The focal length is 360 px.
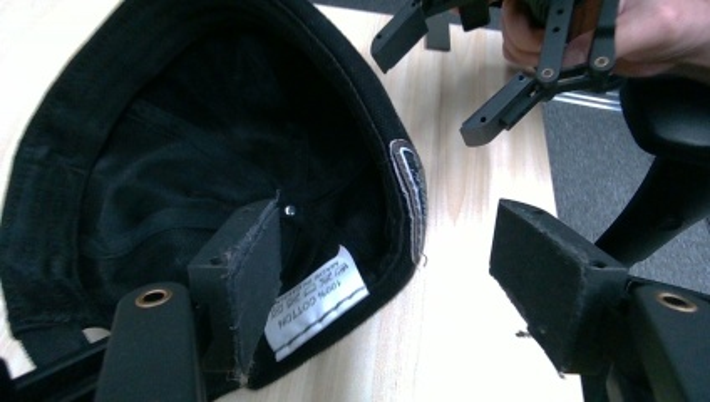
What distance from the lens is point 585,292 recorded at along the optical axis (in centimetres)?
6.8

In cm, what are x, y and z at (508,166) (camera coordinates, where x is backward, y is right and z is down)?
(-25.1, 10.7, -2.3)

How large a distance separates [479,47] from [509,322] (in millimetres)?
233

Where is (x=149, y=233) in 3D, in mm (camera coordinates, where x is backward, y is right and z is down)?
(-198, -112, 18)

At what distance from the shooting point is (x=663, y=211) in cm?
36.5

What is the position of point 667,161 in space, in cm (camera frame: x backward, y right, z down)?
(-32.7, 28.5, -3.5)

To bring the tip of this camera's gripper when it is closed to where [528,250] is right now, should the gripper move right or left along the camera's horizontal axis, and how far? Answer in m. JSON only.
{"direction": "right", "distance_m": 0.031}

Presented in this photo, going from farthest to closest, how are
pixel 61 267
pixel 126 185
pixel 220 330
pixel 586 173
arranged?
pixel 586 173
pixel 126 185
pixel 61 267
pixel 220 330

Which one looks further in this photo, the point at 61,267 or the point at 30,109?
the point at 30,109

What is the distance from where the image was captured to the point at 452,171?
0.245 meters

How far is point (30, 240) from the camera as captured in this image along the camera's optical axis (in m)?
0.175

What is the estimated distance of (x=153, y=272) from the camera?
18.9 cm

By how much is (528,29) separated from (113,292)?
27.7 cm

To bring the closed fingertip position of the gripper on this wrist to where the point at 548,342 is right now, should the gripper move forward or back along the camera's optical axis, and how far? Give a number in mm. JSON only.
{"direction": "back", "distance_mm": 34}

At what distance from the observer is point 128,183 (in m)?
0.207

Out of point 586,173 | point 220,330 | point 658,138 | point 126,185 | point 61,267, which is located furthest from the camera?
point 586,173

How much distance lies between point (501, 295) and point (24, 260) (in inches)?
9.55

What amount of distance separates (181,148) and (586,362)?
218mm

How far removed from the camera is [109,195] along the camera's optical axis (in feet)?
0.667

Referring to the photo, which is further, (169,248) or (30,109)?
(30,109)

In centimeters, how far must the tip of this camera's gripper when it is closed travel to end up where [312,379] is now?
10.8

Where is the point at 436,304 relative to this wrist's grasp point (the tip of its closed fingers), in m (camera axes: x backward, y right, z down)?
(-0.087, 0.035, 0.050)

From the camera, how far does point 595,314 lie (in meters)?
0.069

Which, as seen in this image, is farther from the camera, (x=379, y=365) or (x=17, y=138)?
(x=17, y=138)

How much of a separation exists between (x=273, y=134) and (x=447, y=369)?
160mm

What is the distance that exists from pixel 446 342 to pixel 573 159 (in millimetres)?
1134

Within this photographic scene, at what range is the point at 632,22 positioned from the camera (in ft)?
0.647
